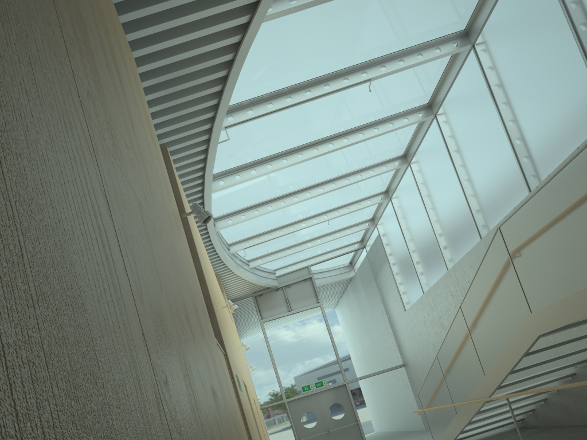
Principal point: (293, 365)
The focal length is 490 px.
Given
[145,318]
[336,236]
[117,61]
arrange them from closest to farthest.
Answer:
[145,318]
[117,61]
[336,236]

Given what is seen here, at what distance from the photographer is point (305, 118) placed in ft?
26.2

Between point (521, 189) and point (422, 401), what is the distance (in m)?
4.13

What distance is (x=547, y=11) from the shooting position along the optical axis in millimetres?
5802

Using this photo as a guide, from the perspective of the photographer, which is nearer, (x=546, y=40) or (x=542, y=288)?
(x=542, y=288)

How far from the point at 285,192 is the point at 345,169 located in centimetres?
137

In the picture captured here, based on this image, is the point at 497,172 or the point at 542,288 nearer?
the point at 542,288

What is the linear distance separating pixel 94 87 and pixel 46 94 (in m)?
0.63

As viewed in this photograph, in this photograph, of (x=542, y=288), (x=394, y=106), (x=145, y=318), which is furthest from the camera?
(x=394, y=106)

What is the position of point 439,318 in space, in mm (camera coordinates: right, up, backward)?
(3455, 1106, -11488)

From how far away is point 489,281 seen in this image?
5.78 m

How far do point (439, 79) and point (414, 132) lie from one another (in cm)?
149

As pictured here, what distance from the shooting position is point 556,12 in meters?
5.67

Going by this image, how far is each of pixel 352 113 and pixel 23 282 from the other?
29.6ft

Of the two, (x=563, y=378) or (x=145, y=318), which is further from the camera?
(x=563, y=378)

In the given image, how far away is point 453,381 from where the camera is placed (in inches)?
306

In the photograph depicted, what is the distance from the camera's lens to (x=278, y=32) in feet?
19.6

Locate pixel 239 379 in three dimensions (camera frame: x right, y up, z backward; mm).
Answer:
(-600, -155, -5449)

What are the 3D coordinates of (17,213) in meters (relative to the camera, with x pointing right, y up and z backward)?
(-0.30, 0.16, -0.53)

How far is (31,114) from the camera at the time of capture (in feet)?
2.25

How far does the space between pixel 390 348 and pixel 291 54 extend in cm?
1013

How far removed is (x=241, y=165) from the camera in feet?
28.3

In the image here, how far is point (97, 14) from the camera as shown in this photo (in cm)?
192
